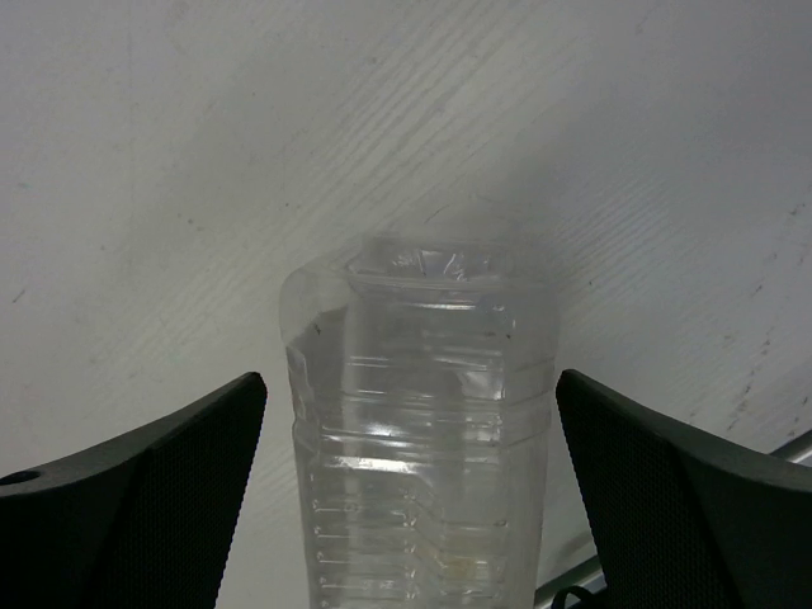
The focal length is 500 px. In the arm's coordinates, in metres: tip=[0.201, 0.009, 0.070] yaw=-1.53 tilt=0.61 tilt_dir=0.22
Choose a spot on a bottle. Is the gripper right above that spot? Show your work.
Bottle: pixel (421, 341)
Going straight down, the gripper lands at: (429, 318)
Gap right in the image ≈ -0.003 m
Gap up in the image ≈ -0.010 m
Image right, in the arm's axes = (cos(yaw), sin(yaw)) = (cos(-1.53), sin(-1.53)) = (0.041, -0.999)
Image up, in the arm's axes = (-sin(yaw), cos(yaw)) = (0.999, 0.041)
Move = gap right × image right + gap up × image up = -0.003 × (0.041, -0.999) + (-0.010) × (0.999, 0.041) = (-0.010, 0.003) m
Target = tip + move = (0.201, 0.009) + (-0.010, 0.003) = (0.191, 0.012) m
Distance to move = √((-0.010)² + 0.003²) = 0.010 m
Lined up (within 0.02 m)? 0.010 < 0.02, so yes
